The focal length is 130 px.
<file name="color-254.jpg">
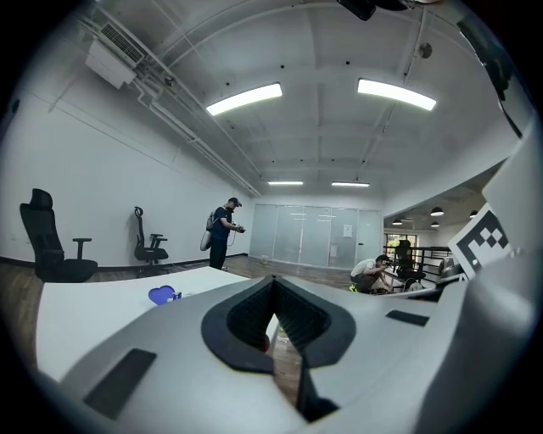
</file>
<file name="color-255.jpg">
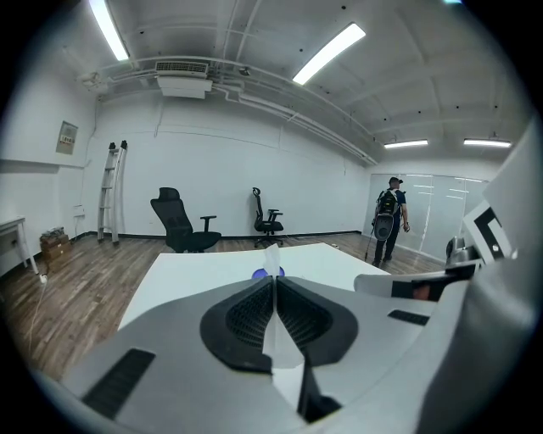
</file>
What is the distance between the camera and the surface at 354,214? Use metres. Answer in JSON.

{"result_m": 3.94}

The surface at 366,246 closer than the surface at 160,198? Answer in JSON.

{"result": false}

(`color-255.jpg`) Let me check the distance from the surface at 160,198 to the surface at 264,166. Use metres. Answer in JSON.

{"result_m": 1.97}

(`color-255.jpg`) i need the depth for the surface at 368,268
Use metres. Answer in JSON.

{"result_m": 0.48}

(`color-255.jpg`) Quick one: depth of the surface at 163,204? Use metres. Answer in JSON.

{"result_m": 1.27}

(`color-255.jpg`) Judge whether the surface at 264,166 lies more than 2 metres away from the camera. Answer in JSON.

{"result": true}

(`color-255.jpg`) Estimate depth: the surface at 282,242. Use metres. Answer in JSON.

{"result_m": 2.63}

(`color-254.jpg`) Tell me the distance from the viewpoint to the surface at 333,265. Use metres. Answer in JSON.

{"result_m": 4.09}

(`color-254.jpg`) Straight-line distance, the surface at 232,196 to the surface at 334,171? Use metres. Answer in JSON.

{"result_m": 3.73}

